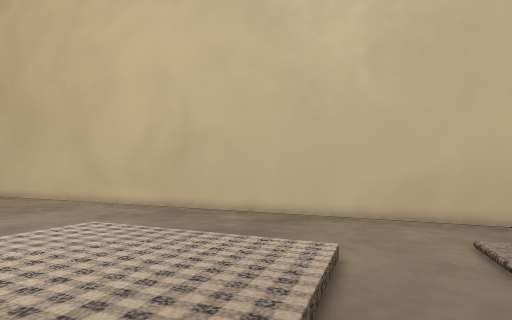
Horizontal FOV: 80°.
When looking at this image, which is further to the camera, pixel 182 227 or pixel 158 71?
pixel 158 71

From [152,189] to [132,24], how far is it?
70.1cm

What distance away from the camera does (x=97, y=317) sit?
0.225m

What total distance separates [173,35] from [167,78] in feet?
0.562

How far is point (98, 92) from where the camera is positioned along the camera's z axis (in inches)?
52.46

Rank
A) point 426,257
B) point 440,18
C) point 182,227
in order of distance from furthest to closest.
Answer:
point 440,18 > point 182,227 > point 426,257

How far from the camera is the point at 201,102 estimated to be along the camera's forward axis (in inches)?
44.84

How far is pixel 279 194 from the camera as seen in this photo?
1012 millimetres

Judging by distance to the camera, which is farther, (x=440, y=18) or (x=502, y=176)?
(x=440, y=18)

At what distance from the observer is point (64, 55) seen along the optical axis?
1.422 metres

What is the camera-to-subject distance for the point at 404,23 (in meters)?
0.898

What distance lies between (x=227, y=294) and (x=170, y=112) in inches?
39.98

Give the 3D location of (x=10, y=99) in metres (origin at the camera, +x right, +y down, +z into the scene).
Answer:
(-1.255, -0.309, 1.553)

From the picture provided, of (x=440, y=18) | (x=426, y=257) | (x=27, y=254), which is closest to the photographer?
(x=27, y=254)

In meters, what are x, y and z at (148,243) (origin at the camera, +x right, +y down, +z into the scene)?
(-0.163, 0.127, 0.462)

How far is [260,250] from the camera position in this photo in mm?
427

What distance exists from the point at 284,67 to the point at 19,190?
1420 millimetres

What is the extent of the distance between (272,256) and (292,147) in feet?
2.090

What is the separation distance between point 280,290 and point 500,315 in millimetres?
209

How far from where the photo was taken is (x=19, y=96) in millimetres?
1528

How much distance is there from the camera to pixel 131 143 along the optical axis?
4.106 feet

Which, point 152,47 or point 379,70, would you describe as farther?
point 152,47

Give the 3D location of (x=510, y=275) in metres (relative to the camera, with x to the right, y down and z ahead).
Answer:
(0.338, 0.153, 0.403)
